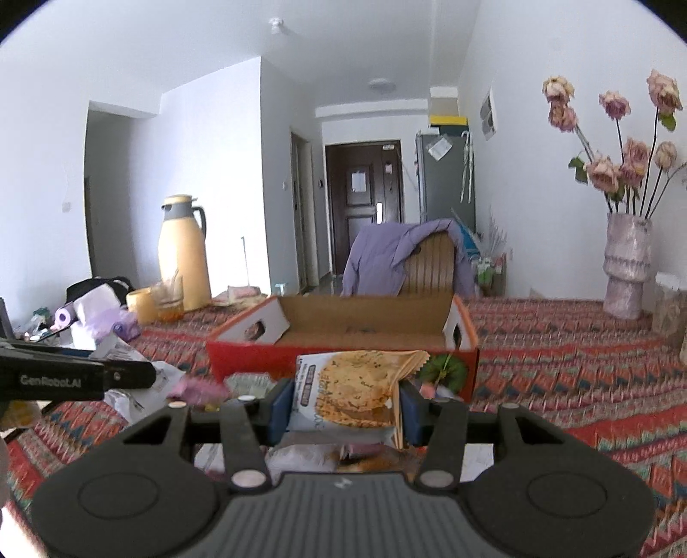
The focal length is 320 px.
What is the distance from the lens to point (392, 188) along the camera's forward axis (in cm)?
458.3

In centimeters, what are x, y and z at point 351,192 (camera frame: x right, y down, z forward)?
(10.7, -181.8, 471.6)

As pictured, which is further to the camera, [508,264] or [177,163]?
[177,163]

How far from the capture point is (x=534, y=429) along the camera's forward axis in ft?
0.235

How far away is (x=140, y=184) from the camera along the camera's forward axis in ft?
9.694

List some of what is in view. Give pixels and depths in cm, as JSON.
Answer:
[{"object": "box", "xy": [241, 356], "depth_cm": 36.9}, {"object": "red patterned cloth", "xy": [558, 365], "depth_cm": 38.4}, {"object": "cracker packet", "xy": [357, 386], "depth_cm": 13.2}]

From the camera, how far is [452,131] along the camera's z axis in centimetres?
272.6

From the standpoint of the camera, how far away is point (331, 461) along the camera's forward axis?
0.760ft

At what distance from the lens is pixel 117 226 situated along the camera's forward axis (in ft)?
10.370

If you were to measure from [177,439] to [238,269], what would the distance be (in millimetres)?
3152

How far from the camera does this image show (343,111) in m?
4.033

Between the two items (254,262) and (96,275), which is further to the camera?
(96,275)

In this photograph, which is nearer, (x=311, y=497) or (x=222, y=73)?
(x=311, y=497)

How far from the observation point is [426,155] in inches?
110.58

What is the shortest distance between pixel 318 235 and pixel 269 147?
1743mm

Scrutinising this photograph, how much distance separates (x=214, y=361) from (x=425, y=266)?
106.1 cm

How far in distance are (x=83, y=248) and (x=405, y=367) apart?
3.084 meters

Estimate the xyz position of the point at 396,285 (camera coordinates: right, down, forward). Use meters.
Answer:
(0.219, -0.106, 1.321)
